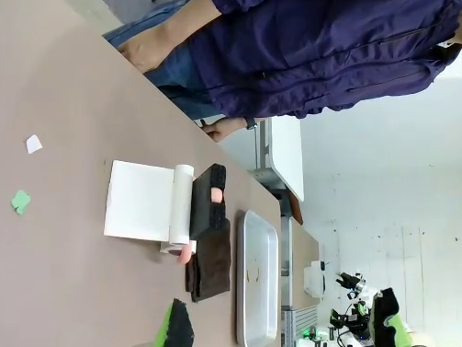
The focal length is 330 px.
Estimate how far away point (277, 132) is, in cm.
133.0
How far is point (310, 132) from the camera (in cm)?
332.9
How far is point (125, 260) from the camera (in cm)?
42.9
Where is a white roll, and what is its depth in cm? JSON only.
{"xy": [184, 171], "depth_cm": 44.1}
